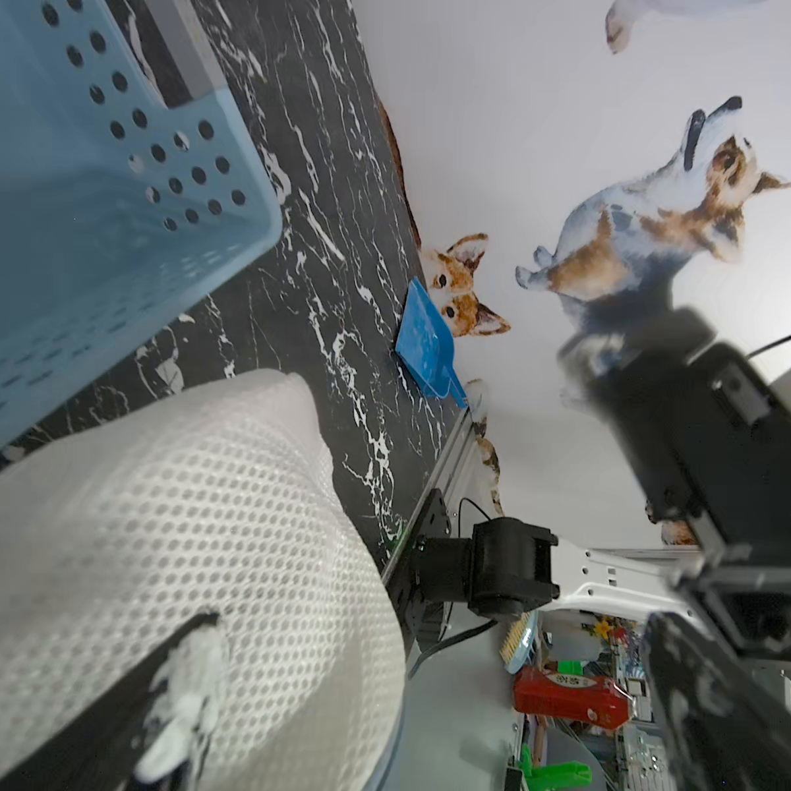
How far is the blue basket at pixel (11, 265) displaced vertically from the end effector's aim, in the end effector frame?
4.6 centimeters up

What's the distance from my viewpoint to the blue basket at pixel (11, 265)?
~18.9 centimeters

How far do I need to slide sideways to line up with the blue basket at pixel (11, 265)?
18.3 centimeters to the left

